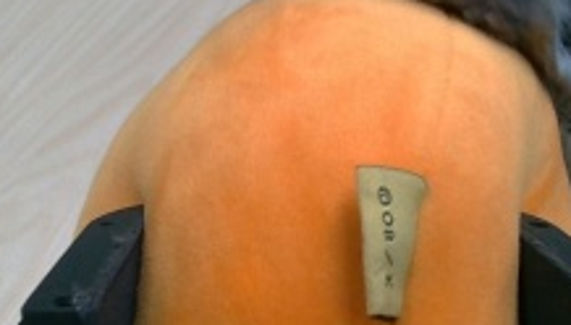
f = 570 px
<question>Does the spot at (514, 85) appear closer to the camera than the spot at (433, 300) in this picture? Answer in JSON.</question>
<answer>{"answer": false}</answer>
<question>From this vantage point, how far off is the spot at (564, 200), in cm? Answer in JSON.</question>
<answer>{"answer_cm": 11.2}</answer>
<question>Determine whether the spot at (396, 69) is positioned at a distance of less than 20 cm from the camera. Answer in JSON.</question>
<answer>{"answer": true}</answer>
